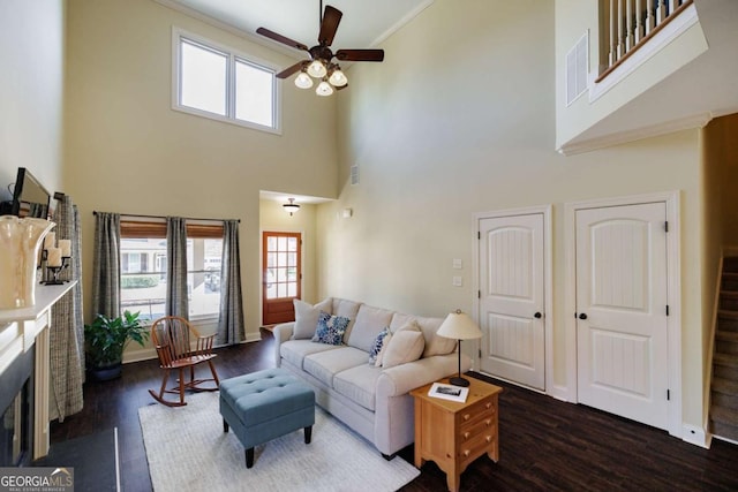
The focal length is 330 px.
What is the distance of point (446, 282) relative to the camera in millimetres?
4602

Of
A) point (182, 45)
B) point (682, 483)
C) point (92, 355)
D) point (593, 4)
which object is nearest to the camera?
point (682, 483)

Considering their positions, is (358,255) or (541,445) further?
(358,255)

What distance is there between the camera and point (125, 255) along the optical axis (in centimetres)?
479

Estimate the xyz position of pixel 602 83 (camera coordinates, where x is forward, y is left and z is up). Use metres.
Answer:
(2.59, -1.85, 1.29)

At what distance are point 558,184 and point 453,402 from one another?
2587 mm

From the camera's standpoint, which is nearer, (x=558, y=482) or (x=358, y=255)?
(x=558, y=482)

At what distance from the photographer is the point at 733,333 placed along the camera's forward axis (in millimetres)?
3064

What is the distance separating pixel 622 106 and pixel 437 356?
2.43 meters

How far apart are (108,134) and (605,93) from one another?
5.83m

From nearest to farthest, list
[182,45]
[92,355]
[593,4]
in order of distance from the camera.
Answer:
[593,4]
[92,355]
[182,45]

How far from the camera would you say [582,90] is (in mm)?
2898

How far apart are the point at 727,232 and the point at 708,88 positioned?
3316mm

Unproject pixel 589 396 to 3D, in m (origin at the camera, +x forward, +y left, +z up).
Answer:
(3.31, -2.23, -1.53)

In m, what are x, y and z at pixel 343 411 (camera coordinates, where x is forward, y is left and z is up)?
(2.94, 0.23, -1.49)

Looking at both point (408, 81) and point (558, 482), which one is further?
point (408, 81)

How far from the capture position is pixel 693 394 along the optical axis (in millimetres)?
2736

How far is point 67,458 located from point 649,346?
4.57m

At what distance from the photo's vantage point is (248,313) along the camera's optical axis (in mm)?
5793

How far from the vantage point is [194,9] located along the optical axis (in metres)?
5.12

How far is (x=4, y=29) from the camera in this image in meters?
1.73

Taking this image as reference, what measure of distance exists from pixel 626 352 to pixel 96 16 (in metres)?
7.53

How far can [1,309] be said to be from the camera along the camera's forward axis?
1274 mm
